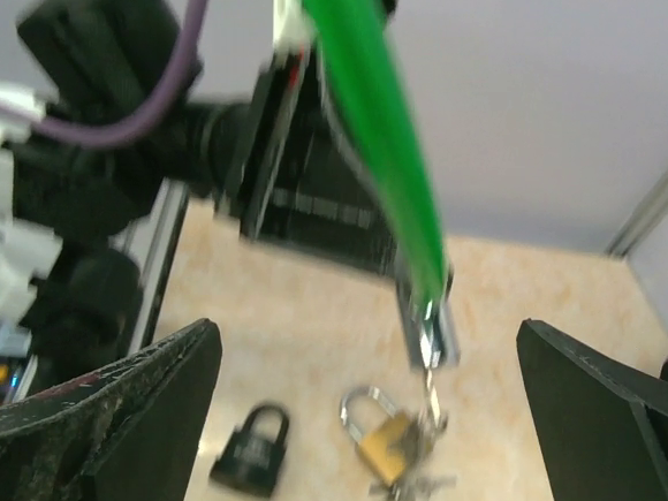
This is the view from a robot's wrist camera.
Input: Verify: the surface at 357,468 has smaller depth from the camera than the surface at 388,304. Yes or no?
Output: yes
Input: What is the Euclidean distance between the surface at 214,40 and the surface at 465,477? Round it. Spell it out.
Output: twenty-two inches
Input: Depth check: is the surface at 161,488 in front of the surface at 22,280 from the camera's point of view? Yes or no?
Output: yes
Input: which of the surface at 465,477 and the surface at 214,40 does the camera see from farther away
Output: the surface at 214,40
